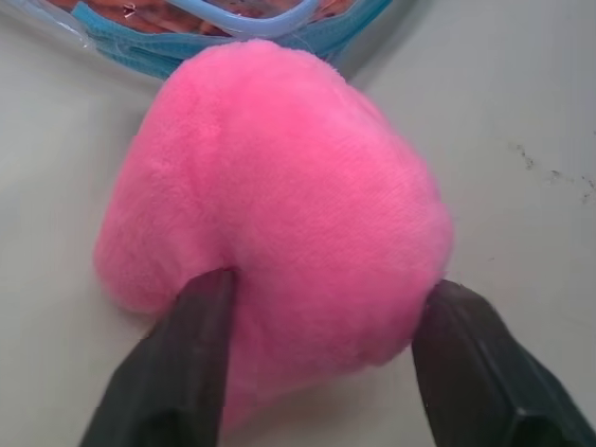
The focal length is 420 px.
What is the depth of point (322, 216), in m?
0.079
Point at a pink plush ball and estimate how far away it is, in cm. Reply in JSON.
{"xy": [264, 168], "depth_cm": 8.4}
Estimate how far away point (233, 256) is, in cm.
9.1
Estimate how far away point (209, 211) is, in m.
0.093
